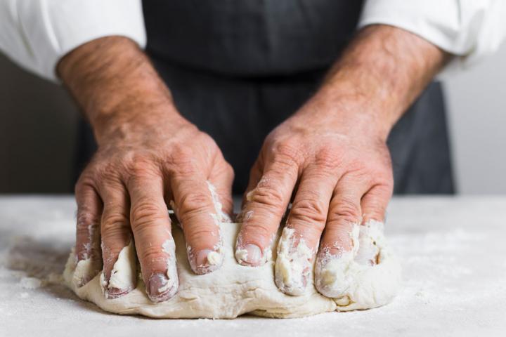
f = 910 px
**Question:** How far away from the viewer does the flour-dusted dough located at (247, 287) sit? (Unit: cm) Round it.
**Answer:** 61 centimeters

**Question:** How far away from the viewer does point (122, 222) sit? (Unit: cm) Round it.
**Answer:** 65 centimeters

**Question:** How far away from the viewer does point (378, 118) sit? (Unit: cm) Round it.
**Answer:** 73 centimeters

**Question:** How far away from the viewer does point (412, 36) sit? (Unit: cm) Round it.
**Answer:** 80 centimeters

**Question:** How far away from the viewer does point (444, 41) sit? (Unit: cm) Round it.
**Answer:** 82 centimeters

**Question:** what is distance between the flour-dusted dough located at (247, 287) and point (412, 36)
(Unit: cm) Round it.
**Answer:** 31 centimeters

